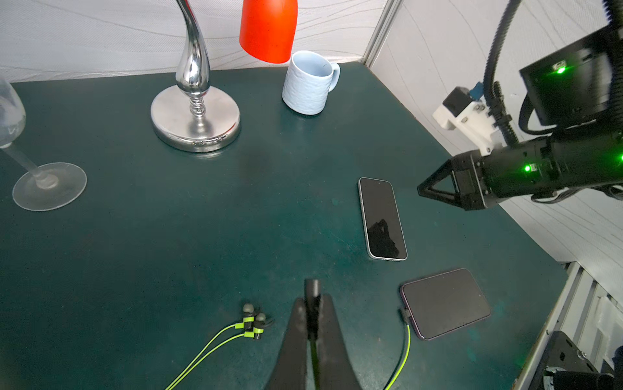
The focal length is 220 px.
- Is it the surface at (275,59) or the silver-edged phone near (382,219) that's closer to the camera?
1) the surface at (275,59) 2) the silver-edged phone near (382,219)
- 1
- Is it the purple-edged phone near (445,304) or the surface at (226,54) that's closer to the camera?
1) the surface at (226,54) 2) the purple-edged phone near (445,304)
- 2
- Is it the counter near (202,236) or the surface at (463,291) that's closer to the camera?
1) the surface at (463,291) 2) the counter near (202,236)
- 2
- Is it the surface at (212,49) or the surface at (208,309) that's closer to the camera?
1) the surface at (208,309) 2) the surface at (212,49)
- 1
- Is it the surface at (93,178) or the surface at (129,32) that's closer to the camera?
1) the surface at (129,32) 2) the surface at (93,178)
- 2
